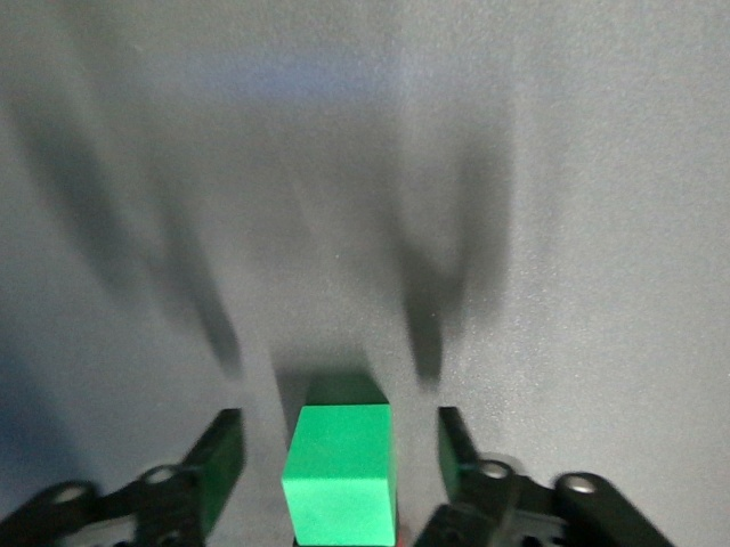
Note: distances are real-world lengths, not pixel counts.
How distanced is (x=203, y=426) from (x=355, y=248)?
0.105 metres

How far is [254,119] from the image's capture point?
5.07 inches

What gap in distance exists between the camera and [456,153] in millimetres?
128

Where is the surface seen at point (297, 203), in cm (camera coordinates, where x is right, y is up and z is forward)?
(-2.2, 2.4, 13.9)

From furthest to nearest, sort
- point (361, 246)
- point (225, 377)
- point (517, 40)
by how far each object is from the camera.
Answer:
point (225, 377) > point (361, 246) > point (517, 40)

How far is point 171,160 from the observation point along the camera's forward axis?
0.136 meters

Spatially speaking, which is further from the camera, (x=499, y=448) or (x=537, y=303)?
(x=499, y=448)

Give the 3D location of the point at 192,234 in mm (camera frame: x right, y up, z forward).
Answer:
(-59, 15, 147)

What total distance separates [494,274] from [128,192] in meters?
0.121

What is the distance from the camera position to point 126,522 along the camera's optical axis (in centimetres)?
10.2

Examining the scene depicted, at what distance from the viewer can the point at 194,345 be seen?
0.167m

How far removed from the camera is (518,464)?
0.582 feet

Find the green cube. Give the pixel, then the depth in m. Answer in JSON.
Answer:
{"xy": [340, 462], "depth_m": 0.141}

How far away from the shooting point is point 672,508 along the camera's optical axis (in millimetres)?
181

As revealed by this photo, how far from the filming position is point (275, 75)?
123 millimetres

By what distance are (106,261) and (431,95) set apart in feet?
0.402

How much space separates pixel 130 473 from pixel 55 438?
0.118ft

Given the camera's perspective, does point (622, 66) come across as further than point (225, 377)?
No
